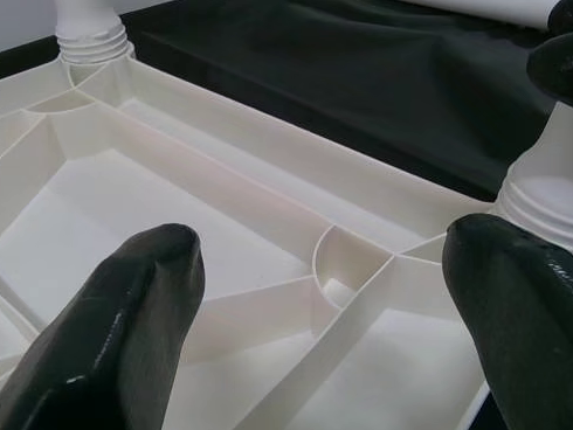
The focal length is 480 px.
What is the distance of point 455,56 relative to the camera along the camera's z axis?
1.382 ft

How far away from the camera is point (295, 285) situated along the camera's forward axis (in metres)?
0.191

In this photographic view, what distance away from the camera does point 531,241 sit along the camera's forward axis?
3.12 inches

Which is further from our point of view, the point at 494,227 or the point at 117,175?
the point at 117,175

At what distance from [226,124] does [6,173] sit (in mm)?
128

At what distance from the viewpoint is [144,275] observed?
0.073 meters

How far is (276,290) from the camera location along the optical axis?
0.189 m

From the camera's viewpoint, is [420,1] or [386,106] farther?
[420,1]

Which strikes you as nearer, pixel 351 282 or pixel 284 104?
pixel 351 282

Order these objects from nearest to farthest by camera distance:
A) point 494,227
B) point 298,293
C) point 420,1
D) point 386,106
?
point 494,227 < point 298,293 < point 386,106 < point 420,1

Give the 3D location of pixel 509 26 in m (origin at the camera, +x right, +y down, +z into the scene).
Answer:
(0.238, -0.202, 0.505)

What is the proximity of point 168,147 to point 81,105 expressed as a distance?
0.274ft

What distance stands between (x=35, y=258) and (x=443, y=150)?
25.2cm

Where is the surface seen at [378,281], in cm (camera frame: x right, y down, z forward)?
(3.6, 2.6, 18.7)

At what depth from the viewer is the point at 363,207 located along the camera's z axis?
0.263 metres

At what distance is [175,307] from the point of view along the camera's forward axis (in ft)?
0.288

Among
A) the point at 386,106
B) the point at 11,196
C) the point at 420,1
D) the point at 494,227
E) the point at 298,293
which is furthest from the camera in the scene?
the point at 420,1

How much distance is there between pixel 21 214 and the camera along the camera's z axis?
0.880ft

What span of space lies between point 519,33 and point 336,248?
40.2cm

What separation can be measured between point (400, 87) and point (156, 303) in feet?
1.170

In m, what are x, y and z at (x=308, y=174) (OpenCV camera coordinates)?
(0.013, -0.024, 0.278)

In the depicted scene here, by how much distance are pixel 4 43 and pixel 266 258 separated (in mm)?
394

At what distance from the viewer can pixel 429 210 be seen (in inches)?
9.34
